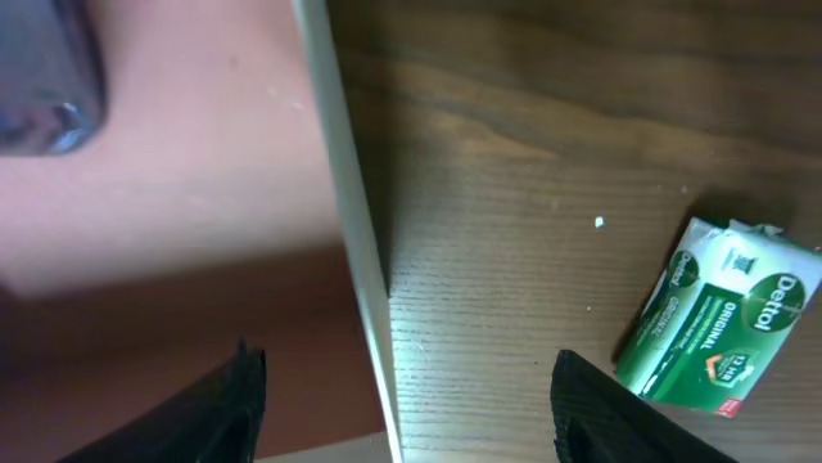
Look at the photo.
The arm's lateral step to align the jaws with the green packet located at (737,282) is 13.7 centimeters right.
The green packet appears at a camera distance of 17.1 centimeters.
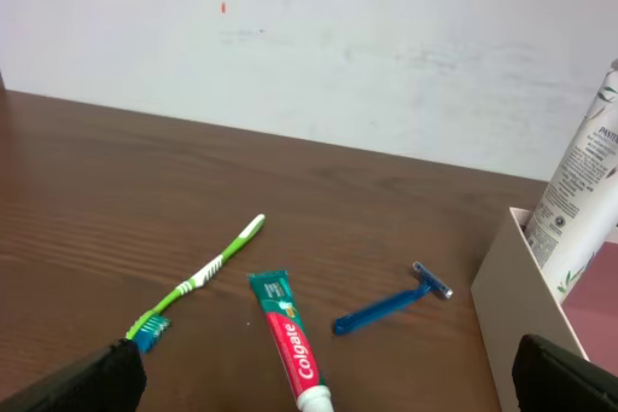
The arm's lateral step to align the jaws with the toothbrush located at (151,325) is 11.9 centimeters left.
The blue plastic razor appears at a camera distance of 32.6 centimeters.
